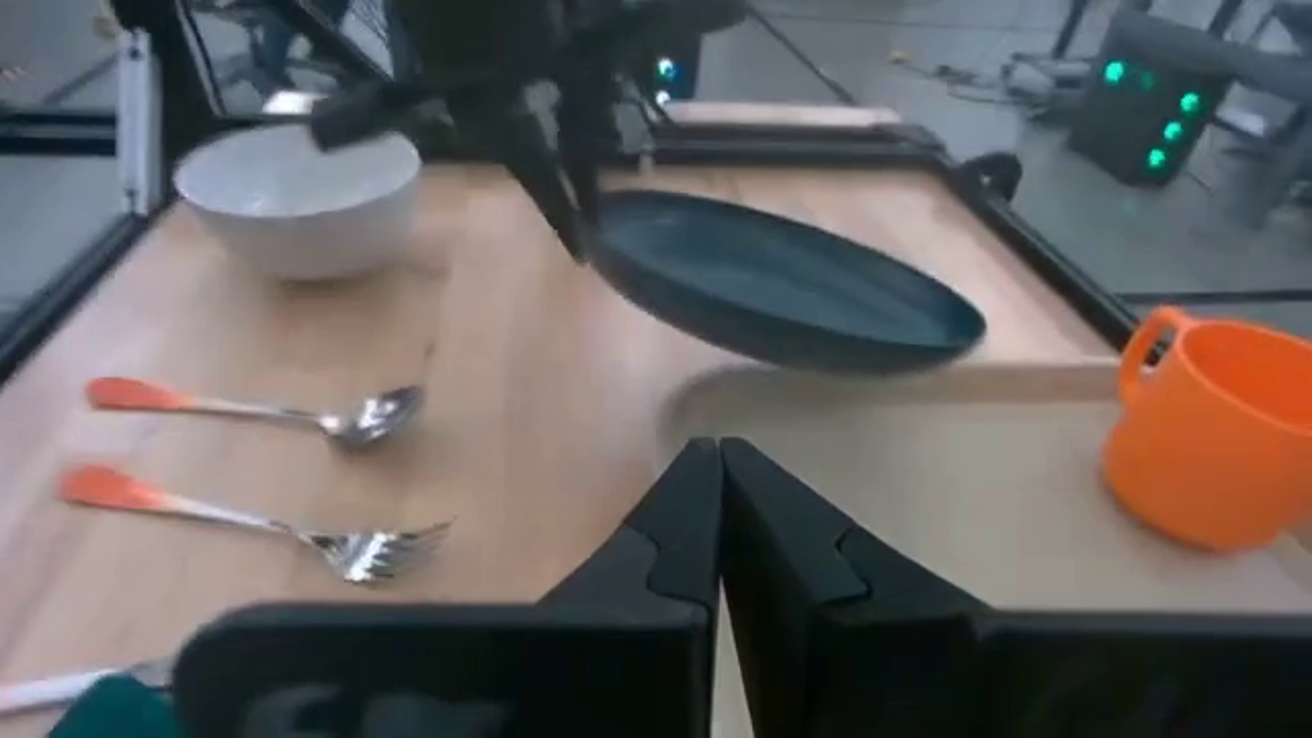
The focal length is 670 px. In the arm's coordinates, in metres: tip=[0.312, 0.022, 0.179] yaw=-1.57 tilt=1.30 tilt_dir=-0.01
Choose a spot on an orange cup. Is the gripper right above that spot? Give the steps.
Orange cup: at (1210, 443)
Spot straight below the gripper: below the image
Offset right in the image ~ 0.258 m
Offset up in the image ~ 0.153 m
Image right, in the arm's axes = (cos(yaw), sin(yaw)) = (cos(-1.57), sin(-1.57)) = (0.001, -1.000)
Image up, in the arm's axes = (-sin(yaw), cos(yaw)) = (1.000, 0.001)
Move = offset right * image right + offset up * image up = 0.258 * (0.001, -1.000) + 0.153 * (1.000, 0.001) = (0.153, -0.258) m
New position = tip + move = (0.312, 0.022) + (0.153, -0.258) = (0.465, -0.236) m
Distance to move = sqrt(0.153**2 + (-0.258)**2) = 0.300 m
Lined up (within 0.02 m)? 0.300 >= 0.02, so no
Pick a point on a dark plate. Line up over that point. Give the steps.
Dark plate: at (749, 277)
Spot straight below the gripper: below the image
Offset right in the image ~ 0.044 m
Offset up in the image ~ 0.236 m
Image right, in the arm's axes = (cos(yaw), sin(yaw)) = (cos(-1.57), sin(-1.57)) = (0.001, -1.000)
Image up, in the arm's axes = (-sin(yaw), cos(yaw)) = (1.000, 0.001)
Move = offset right * image right + offset up * image up = 0.044 * (0.001, -1.000) + 0.236 * (1.000, 0.001) = (0.236, -0.044) m
New position = tip + move = (0.312, 0.022) + (0.236, -0.044) = (0.548, -0.022) m
Distance to move = sqrt(0.236**2 + (-0.044)**2) = 0.240 m
Lined up before moving (within 0.02 m)? 0.240 >= 0.02, so no
